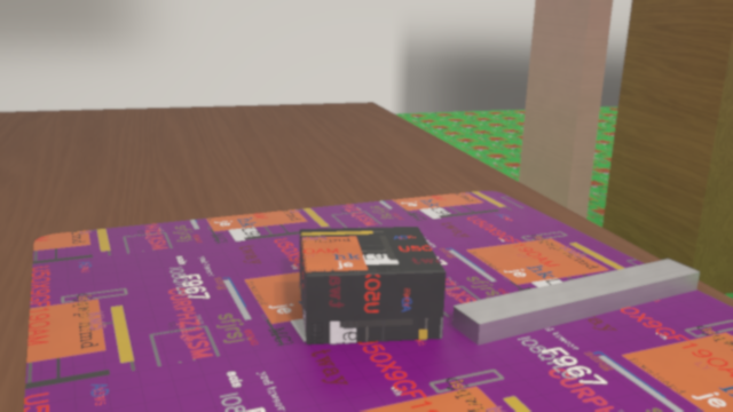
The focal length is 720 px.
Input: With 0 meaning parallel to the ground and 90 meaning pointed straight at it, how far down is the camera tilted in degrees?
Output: 18
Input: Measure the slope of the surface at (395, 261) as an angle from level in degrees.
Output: 0
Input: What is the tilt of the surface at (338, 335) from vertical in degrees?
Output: 0
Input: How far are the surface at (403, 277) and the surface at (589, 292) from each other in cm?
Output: 12.2
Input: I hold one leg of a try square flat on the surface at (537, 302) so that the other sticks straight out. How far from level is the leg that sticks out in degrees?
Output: 90
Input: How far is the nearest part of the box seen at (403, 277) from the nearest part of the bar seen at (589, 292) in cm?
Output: 1.0
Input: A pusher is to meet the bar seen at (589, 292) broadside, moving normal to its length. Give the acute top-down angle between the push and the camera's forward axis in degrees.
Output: 28
